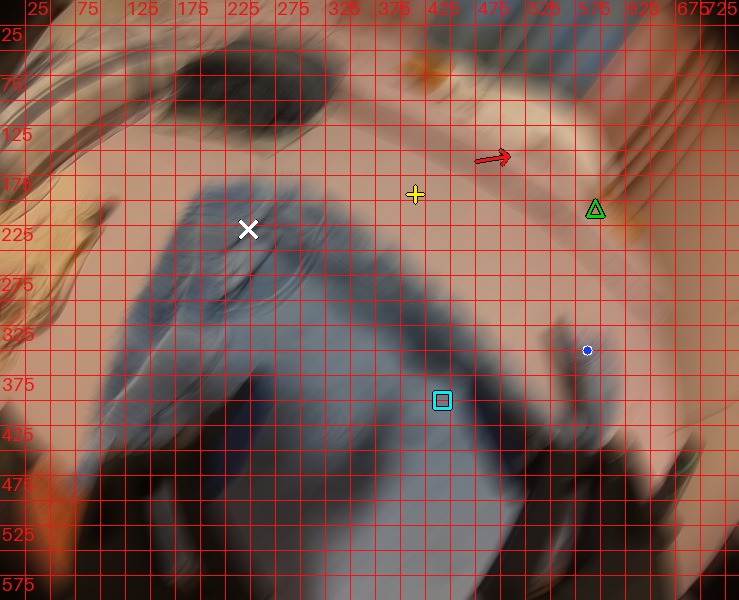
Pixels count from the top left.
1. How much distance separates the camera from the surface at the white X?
approximately 16.4 cm
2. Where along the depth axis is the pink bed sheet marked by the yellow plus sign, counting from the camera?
approximately 36.5 cm
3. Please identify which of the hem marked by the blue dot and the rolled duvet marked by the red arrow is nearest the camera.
the hem
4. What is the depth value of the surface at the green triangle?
approximately 55.6 cm
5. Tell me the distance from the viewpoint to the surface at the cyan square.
approximately 20.5 cm
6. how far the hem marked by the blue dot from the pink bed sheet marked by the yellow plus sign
approximately 34.0 cm
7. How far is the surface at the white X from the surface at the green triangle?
approximately 81.5 cm
